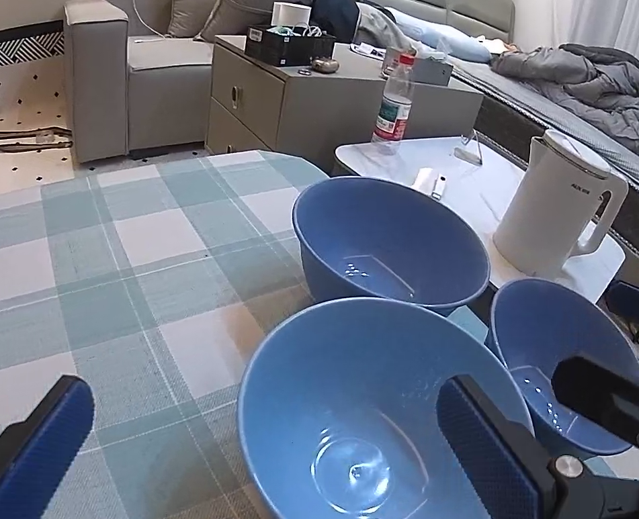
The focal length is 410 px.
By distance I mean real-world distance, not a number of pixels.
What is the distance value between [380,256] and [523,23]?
11.311 feet

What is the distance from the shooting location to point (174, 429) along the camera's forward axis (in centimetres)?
24.5

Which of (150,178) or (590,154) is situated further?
(590,154)

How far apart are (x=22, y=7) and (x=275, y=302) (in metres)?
1.90

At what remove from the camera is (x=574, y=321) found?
0.32 m

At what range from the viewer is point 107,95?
1102mm

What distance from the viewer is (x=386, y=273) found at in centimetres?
39.1

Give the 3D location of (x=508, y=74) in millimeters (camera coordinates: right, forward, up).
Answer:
(1072, 1947, 1005)

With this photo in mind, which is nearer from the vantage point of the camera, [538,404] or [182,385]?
[182,385]

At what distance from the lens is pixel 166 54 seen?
1.26 meters

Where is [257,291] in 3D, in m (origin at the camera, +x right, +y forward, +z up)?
(-0.055, 0.363, -0.028)

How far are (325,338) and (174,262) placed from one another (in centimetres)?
18.7

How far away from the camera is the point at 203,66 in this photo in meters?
1.22

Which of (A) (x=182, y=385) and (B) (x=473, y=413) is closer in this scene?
(B) (x=473, y=413)

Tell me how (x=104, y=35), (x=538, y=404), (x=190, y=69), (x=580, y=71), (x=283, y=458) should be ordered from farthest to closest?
(x=580, y=71)
(x=190, y=69)
(x=104, y=35)
(x=538, y=404)
(x=283, y=458)

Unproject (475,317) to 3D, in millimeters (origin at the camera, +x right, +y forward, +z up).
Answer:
(161, 401, -59)

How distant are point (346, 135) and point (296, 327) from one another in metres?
0.78

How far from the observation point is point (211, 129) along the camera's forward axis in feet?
3.83

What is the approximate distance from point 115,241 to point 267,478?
0.955ft

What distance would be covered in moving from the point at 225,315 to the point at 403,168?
627 mm

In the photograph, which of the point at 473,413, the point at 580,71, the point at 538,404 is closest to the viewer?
the point at 473,413

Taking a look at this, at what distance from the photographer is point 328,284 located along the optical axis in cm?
28.7

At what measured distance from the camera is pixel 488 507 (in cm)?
7.9
